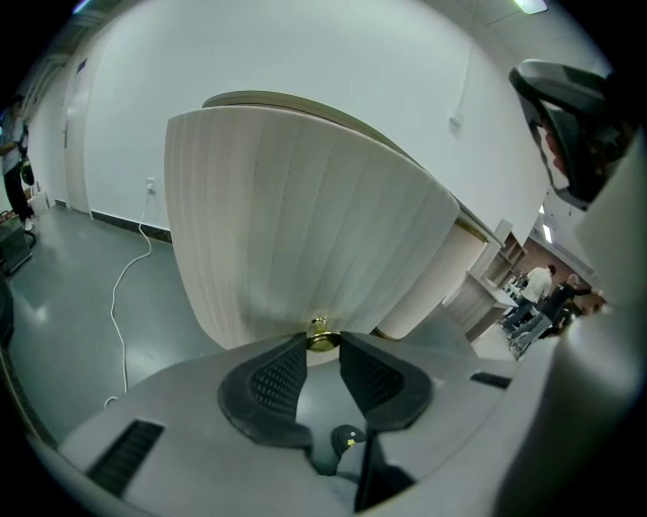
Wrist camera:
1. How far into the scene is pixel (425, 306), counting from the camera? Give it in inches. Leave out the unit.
24.7
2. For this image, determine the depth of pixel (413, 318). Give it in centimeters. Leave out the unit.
66.6
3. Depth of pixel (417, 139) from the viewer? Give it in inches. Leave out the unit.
24.7
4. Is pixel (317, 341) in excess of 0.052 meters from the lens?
yes
